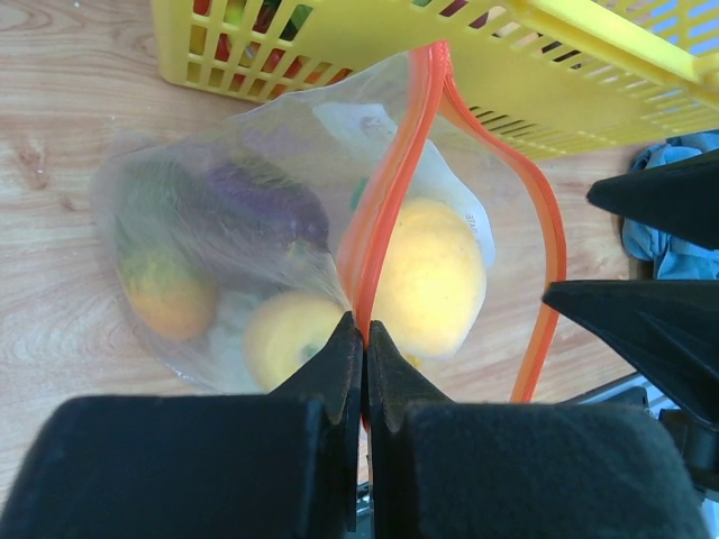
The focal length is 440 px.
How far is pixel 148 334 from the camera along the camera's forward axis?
1.014 feet

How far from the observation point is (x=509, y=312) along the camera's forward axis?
484 mm

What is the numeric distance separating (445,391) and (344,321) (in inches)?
12.94

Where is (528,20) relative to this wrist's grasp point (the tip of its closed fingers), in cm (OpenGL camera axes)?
(7.3, 13.1, -4.4)

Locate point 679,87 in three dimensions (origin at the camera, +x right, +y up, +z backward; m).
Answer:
(0.180, 0.108, -0.250)

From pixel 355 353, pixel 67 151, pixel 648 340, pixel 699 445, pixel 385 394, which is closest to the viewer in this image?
pixel 385 394

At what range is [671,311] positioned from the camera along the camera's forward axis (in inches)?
6.04

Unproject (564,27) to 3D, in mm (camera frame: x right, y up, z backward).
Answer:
(91, 113, -199)

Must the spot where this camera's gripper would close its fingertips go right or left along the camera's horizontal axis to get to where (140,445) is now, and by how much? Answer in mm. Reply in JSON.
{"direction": "left", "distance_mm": 16}

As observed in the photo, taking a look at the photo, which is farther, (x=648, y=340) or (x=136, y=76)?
(x=136, y=76)

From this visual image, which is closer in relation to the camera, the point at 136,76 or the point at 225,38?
the point at 225,38

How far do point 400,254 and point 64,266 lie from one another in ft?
0.782

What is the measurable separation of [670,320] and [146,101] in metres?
0.345

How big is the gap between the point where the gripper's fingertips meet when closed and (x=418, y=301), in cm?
5.3

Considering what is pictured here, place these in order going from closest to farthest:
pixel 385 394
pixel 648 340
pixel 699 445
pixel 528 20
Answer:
pixel 385 394 < pixel 648 340 < pixel 528 20 < pixel 699 445

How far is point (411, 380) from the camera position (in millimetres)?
92

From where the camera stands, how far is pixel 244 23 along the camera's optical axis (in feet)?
0.742

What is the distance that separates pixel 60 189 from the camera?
0.952 feet

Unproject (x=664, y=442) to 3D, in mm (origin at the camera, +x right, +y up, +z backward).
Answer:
(23, -13, -34)

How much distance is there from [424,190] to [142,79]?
0.244m

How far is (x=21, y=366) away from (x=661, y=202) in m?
0.380

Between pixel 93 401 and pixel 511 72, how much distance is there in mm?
297

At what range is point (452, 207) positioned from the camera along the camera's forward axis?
21.1 cm

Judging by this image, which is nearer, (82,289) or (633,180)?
(633,180)

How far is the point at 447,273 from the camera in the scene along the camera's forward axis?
20.0 centimetres

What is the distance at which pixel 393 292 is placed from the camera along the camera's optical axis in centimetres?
19.0

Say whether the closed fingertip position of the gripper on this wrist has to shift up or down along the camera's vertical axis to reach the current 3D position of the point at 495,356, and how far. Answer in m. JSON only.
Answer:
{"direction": "down", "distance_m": 0.071}
